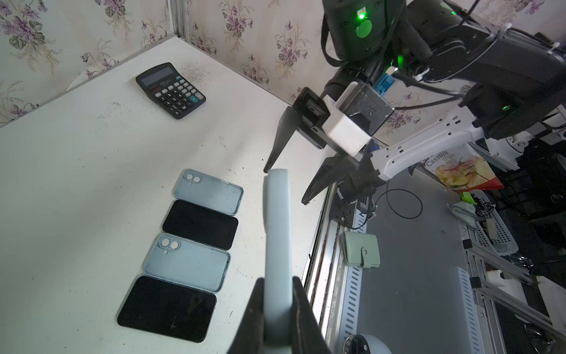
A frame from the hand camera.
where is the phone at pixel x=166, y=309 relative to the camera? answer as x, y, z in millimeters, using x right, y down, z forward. -199, 221, 350
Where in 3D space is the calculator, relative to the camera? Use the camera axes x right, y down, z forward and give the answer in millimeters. -310, -223, 565
